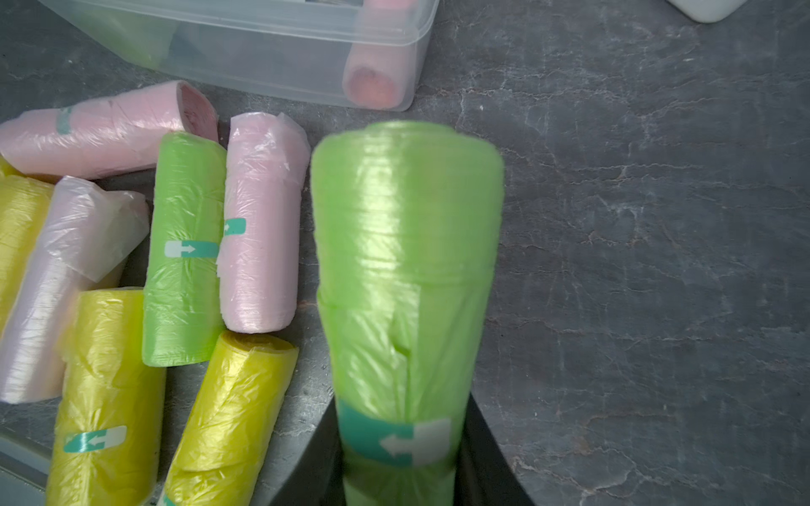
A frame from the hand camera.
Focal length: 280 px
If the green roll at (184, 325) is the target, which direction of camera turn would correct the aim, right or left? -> Left.
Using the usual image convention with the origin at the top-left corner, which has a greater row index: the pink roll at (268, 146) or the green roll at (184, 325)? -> The green roll.
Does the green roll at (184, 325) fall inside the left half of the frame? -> Yes.
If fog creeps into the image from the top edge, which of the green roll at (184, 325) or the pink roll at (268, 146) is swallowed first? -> The pink roll.
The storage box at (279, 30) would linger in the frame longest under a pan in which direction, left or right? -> Left.
